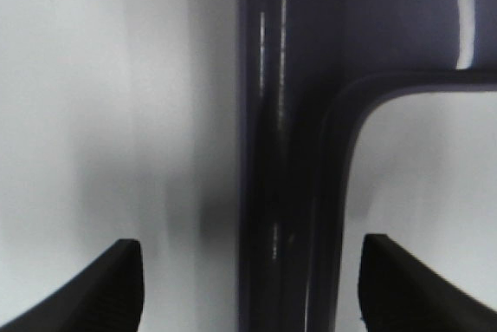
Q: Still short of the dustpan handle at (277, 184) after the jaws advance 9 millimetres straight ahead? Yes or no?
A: yes
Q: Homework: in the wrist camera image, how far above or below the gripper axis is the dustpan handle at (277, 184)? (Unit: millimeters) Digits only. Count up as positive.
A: 16
